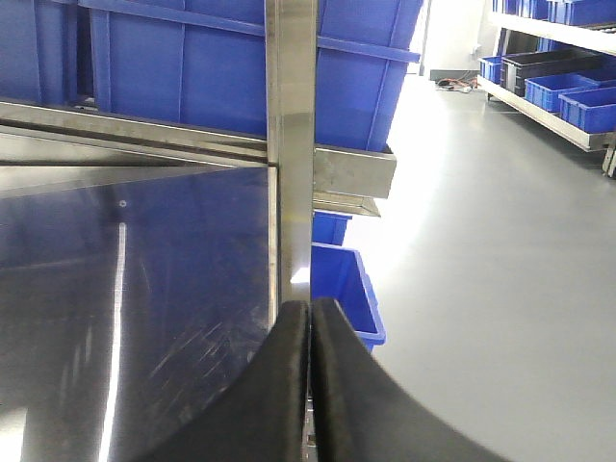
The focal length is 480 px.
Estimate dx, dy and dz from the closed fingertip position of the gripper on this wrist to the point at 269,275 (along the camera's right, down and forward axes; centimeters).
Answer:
(-3.5, 2.4, 30.3)

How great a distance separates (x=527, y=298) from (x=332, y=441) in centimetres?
189.0

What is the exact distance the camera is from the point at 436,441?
0.062 m

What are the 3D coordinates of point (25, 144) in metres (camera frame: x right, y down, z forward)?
(-0.387, -0.096, 0.658)

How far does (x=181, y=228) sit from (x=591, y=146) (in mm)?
3062

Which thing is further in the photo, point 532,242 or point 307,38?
point 532,242

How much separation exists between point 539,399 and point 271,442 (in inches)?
59.17

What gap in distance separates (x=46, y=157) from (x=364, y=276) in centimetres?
77.2

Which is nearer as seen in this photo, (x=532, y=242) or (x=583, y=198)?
(x=532, y=242)

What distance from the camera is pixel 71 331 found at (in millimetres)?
345

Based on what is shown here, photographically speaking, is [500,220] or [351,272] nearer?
[351,272]

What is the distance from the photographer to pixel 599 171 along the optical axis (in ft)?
9.511

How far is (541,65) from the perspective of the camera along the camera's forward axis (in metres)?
3.650

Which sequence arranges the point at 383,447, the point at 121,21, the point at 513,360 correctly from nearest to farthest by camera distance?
the point at 383,447
the point at 121,21
the point at 513,360

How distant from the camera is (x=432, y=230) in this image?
2.224 m

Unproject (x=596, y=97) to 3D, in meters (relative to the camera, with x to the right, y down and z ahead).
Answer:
(1.822, -0.742, 3.041)

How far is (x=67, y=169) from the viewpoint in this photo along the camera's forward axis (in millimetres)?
638

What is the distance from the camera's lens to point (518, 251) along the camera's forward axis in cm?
206.6

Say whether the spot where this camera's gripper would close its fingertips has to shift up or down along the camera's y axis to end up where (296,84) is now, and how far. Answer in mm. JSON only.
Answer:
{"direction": "up", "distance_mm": 199}

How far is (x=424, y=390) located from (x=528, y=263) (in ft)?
2.952

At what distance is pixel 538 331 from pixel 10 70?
5.278 ft

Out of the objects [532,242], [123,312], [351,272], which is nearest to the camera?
[123,312]

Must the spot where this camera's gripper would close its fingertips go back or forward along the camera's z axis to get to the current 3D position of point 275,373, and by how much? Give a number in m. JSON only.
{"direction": "back", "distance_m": 0.038}

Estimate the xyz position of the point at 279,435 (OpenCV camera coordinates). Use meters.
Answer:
(-0.004, 0.029, 0.063)

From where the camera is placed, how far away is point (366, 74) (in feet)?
2.340

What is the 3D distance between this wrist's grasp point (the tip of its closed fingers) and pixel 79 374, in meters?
0.254

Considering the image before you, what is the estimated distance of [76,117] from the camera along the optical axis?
672 mm
